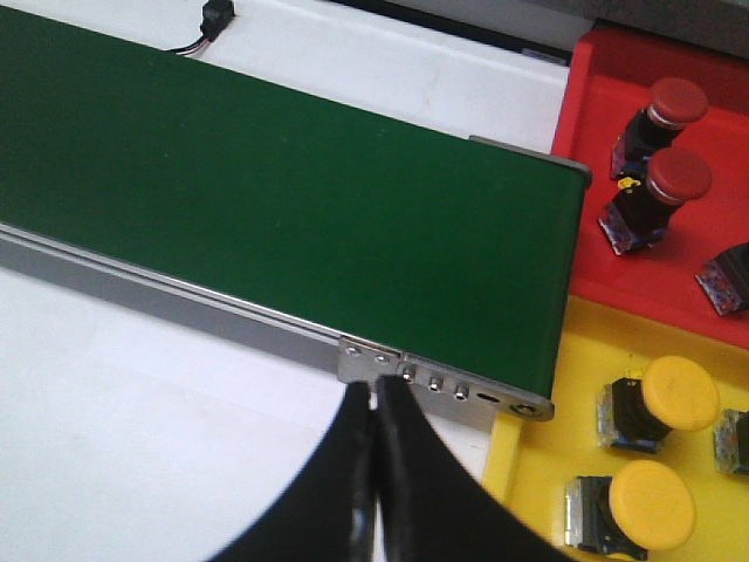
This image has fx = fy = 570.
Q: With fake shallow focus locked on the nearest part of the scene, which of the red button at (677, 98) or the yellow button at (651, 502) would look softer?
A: the red button
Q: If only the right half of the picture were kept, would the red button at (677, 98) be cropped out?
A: no
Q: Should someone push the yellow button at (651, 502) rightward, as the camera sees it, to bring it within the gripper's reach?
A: no
